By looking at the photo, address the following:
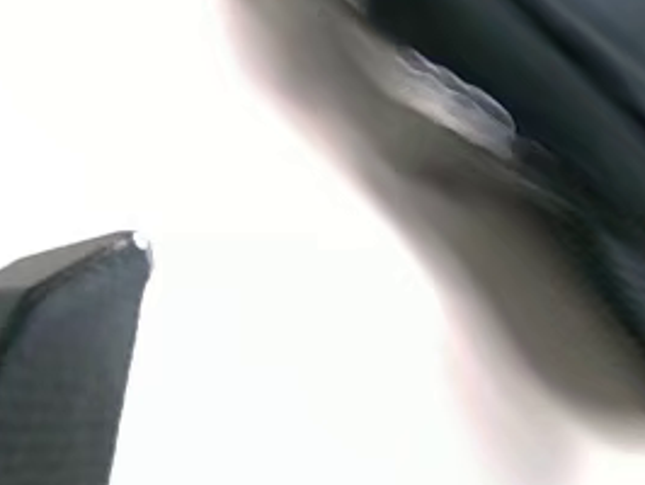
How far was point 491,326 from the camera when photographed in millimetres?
144

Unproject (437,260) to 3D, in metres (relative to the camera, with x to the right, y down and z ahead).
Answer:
(0.017, 0.003, 0.144)

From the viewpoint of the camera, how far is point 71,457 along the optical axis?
0.08 metres

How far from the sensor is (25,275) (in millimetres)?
84

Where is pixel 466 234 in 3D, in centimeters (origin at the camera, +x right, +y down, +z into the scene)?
(2.2, -0.1, 14.5)

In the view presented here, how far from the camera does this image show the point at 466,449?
135 mm

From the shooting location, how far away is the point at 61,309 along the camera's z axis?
0.263 ft

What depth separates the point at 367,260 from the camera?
142mm

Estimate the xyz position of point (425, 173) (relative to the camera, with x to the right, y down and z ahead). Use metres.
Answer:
(0.016, -0.011, 0.144)

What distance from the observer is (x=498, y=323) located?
14.4 centimetres

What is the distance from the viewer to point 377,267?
0.14m

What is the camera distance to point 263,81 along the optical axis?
0.470ft
